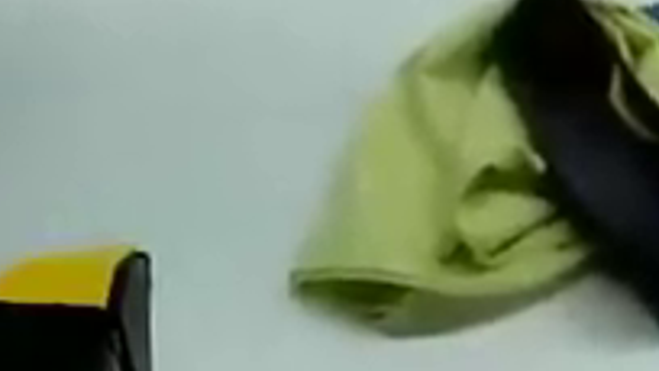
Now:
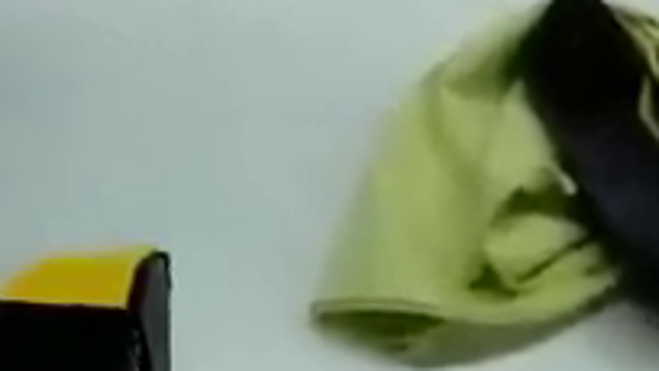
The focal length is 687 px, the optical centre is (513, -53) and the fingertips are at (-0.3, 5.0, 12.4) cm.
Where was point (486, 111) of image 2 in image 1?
[461, 94]
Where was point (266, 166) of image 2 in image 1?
[252, 148]
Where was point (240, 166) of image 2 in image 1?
[227, 148]
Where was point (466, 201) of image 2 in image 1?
[440, 179]
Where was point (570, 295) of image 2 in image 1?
[540, 269]
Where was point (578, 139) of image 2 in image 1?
[549, 121]
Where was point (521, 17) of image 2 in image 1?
[495, 6]
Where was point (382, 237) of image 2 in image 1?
[359, 211]
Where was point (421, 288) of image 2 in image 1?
[396, 259]
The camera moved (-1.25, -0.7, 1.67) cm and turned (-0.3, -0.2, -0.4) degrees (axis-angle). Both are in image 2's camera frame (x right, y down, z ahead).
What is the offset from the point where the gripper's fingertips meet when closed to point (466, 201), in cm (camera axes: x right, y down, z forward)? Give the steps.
Match in image 1: (440, 179)
Lens distortion: too large to triangulate
Depth by eye: about 29.4 cm
Right of the camera: about -2.1 cm
Down from the camera: about 11.5 cm
Offset = (right, down, depth) - fingertips = (-2.1, 11.5, 29.4) - (-0.3, 5.0, 12.4) = (-1.8, 6.5, 17.0) cm
Between the fingers? no
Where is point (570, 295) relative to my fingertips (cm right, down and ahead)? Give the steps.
Match in image 1: (540, 269)
Lens distortion: too large to triangulate
Depth by eye: about 27.7 cm
Right of the camera: about 2.5 cm
Down from the camera: about 15.5 cm
Offset = (right, down, depth) - fingertips = (2.5, 15.5, 27.7) - (-0.3, 5.0, 12.4) = (2.8, 10.5, 15.3) cm
Between the fingers? no
